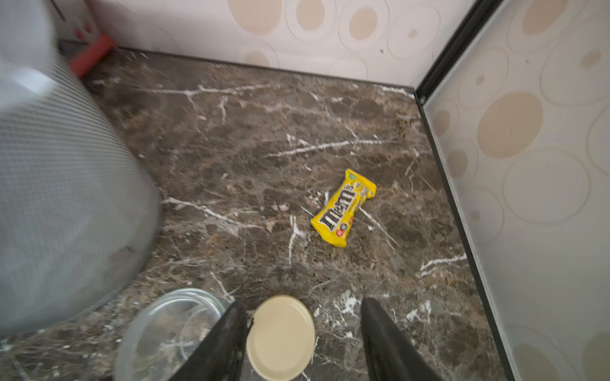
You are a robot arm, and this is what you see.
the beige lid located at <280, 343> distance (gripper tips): 19.4 centimetres.
